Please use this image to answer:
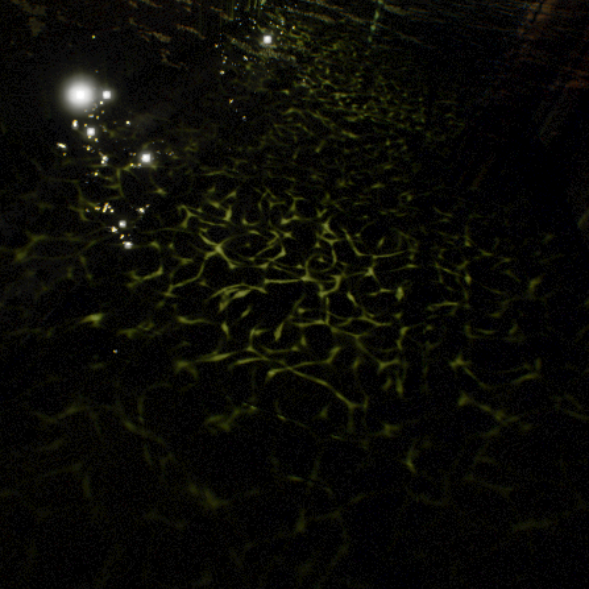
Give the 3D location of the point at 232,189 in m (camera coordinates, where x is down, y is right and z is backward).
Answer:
(-2.18, -1.31, -8.63)

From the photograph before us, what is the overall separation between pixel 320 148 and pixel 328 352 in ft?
22.0

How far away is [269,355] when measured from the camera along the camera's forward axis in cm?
602

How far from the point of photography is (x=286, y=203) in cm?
863

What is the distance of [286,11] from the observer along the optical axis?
20.2 meters

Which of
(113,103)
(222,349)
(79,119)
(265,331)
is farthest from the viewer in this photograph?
(113,103)

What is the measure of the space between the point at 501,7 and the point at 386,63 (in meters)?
6.88

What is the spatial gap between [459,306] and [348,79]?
11.5 m

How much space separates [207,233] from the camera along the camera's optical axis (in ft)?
25.2

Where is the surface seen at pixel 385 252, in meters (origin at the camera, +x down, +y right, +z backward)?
(-0.81, 1.71, -8.26)

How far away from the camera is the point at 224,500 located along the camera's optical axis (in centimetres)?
456

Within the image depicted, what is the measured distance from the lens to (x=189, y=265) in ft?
23.0

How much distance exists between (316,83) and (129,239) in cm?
1056

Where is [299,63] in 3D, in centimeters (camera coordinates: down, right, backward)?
(-838, 14, -1529)

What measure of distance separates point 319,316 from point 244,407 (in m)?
2.17

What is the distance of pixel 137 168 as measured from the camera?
8.12 meters

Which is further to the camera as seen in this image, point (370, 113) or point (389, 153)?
point (370, 113)

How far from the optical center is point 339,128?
12030 millimetres

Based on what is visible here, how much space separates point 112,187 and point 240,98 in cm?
582

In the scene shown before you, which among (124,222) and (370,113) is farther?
(370,113)

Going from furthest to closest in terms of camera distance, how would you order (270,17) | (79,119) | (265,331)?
(270,17)
(79,119)
(265,331)

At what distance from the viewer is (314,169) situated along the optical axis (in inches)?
403

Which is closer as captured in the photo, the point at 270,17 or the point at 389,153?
the point at 389,153
